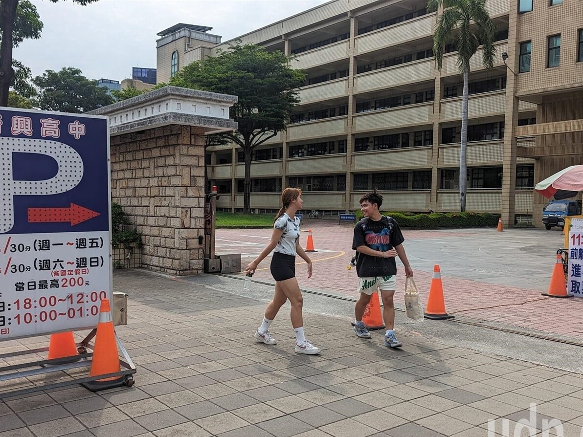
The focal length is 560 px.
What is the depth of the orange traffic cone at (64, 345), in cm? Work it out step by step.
Edge pixels: (47, 353), (78, 353)
Real size: about 30.1 cm
Size in the image = 78 - 47 = 31 px
Depth = focal length * real size / size in the image = 560 * 30.1 / 31 = 543.7 cm
